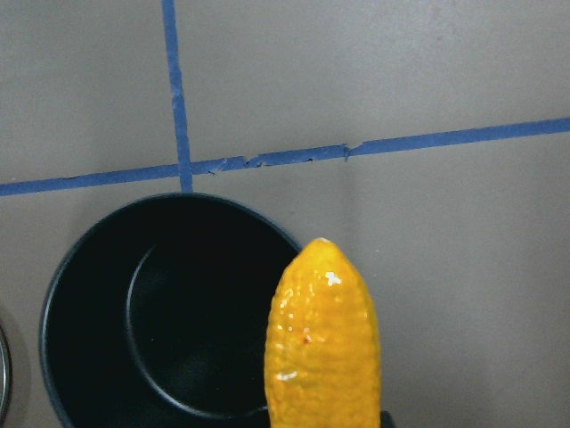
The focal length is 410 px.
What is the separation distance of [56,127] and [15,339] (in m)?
0.178

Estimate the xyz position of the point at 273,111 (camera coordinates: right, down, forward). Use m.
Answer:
(-0.010, -0.078, 0.321)

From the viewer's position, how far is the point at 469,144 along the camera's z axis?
1.001 ft

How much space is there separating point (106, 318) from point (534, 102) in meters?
0.351

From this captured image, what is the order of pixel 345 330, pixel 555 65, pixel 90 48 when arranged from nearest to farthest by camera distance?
pixel 345 330, pixel 555 65, pixel 90 48

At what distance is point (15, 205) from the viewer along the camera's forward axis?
0.342m

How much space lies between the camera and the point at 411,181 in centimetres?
30.9

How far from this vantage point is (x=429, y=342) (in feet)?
0.998

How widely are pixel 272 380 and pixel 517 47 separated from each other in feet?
0.982

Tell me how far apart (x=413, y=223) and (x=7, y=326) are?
0.339 m

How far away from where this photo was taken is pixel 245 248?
31.1cm

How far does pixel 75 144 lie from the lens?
338 mm

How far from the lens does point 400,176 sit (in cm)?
31.0

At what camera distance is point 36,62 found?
13.55 inches

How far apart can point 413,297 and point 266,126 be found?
17.1 cm

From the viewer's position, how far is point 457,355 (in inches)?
11.89

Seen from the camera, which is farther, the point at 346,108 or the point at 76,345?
the point at 346,108

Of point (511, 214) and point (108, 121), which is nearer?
point (511, 214)

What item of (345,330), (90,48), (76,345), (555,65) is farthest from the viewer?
(90,48)

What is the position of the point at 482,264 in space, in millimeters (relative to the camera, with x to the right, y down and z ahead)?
(144, 38, 302)

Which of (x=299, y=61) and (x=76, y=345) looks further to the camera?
(x=299, y=61)

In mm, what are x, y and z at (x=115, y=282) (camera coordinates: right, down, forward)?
(-127, 52, 306)
